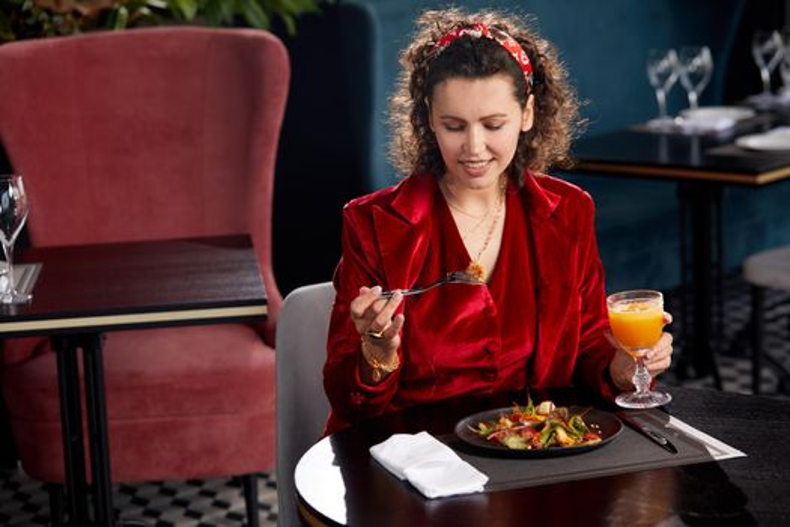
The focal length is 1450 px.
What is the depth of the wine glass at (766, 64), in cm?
523.4
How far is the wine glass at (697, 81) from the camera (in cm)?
491.4
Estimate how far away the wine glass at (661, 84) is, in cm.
492.6
